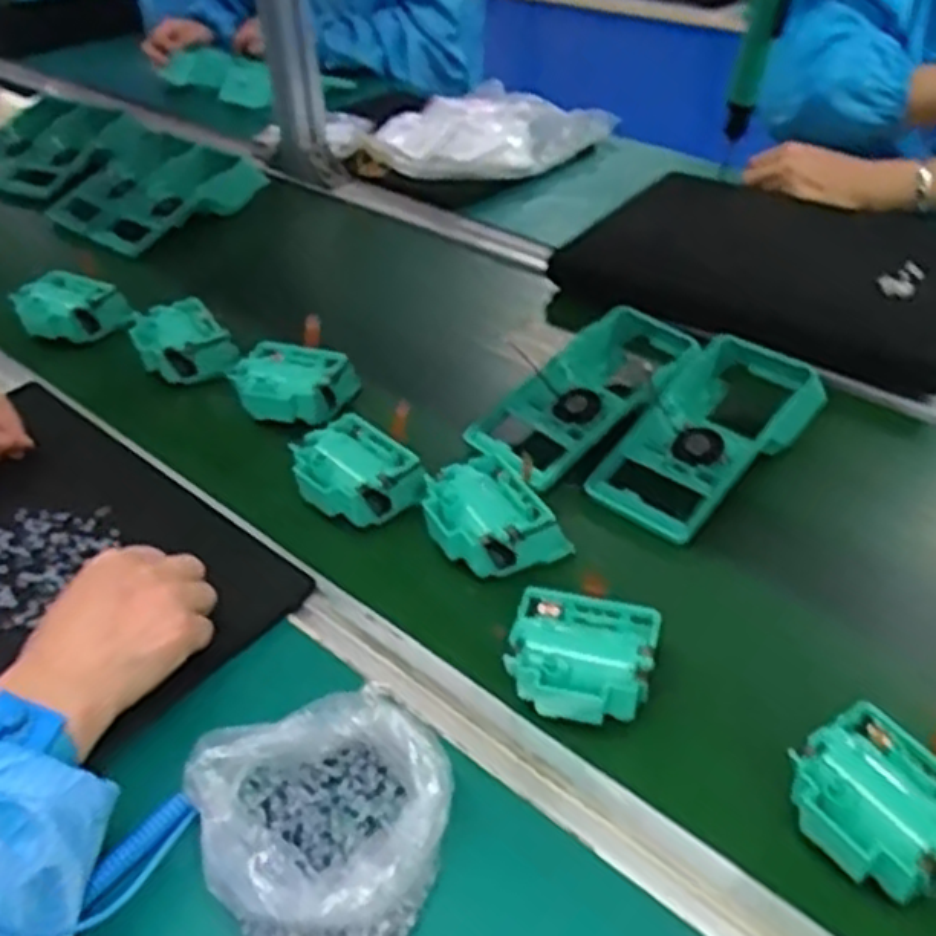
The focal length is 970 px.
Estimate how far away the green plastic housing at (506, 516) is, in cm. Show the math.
Endpoints: (455, 463), (520, 571)
True size ~ 8.0 cm
Apparent size = sqrt((520 - 455)**2 + (571 - 463)**2) = 126 px
Distance from the camera = focal length * true size / apparent size = 970 * 8.0 / 126 = 61.6 cm
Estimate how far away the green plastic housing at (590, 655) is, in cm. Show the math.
Endpoints: (508, 639), (654, 666)
True size ~ 7.9 cm
Apparent size = sqrt((654 - 508)**2 + (666 - 639)**2) = 148 px
Distance from the camera = focal length * true size / apparent size = 970 * 7.9 / 148 = 51.8 cm
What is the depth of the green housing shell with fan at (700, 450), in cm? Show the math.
Endpoints: (787, 356), (625, 519)
True size ~ 15.8 cm
Apparent size = sqrt((787 - 625)**2 + (519 - 356)**2) = 230 px
Distance from the camera = focal length * true size / apparent size = 970 * 15.8 / 230 = 66.6 cm
